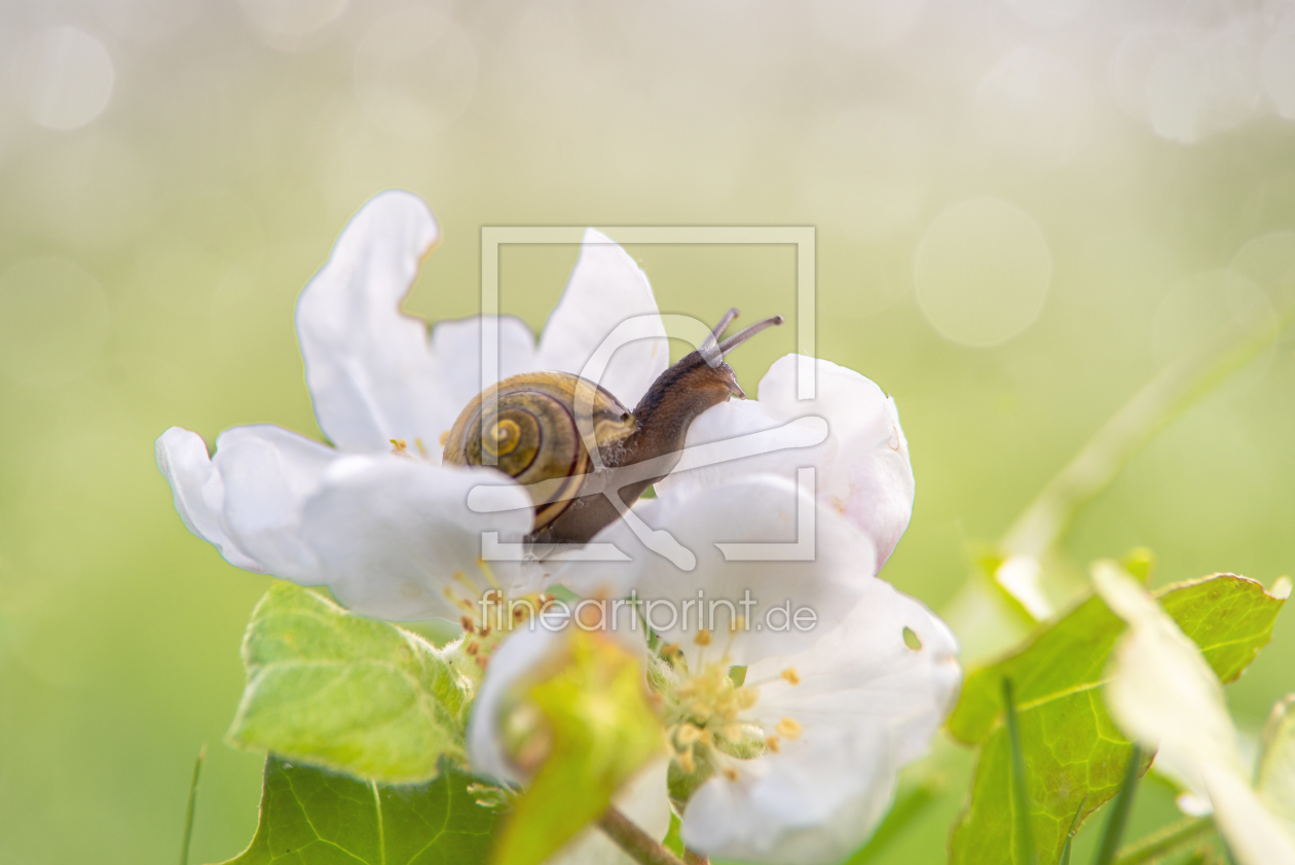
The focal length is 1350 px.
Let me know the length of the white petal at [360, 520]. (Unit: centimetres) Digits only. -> 2.5
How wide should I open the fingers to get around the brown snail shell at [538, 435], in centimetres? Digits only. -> 1.7
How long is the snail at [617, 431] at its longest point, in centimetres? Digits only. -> 3.2
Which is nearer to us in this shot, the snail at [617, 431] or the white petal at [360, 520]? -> white petal
